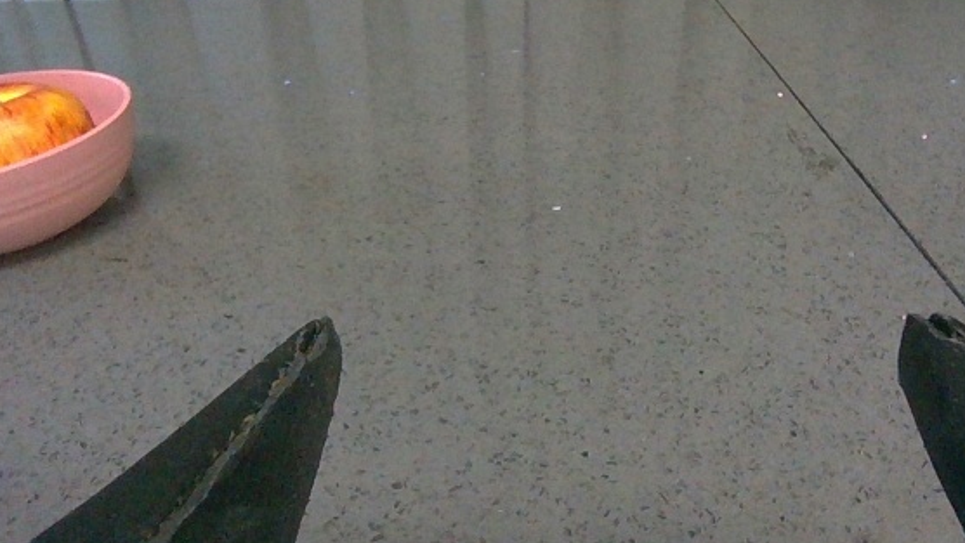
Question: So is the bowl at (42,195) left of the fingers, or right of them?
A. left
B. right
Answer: A. left

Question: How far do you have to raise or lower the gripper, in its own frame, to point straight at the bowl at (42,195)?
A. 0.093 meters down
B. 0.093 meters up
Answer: A. 0.093 meters down

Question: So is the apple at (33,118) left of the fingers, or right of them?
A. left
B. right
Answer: A. left

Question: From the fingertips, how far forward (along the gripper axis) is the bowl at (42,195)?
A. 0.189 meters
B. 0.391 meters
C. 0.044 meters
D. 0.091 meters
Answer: A. 0.189 meters

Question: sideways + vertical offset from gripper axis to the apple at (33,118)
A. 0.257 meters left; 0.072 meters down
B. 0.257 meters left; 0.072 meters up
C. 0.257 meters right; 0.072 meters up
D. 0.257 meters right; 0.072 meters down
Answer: A. 0.257 meters left; 0.072 meters down

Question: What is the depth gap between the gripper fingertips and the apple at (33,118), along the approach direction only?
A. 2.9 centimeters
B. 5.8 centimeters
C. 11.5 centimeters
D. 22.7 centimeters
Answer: D. 22.7 centimeters

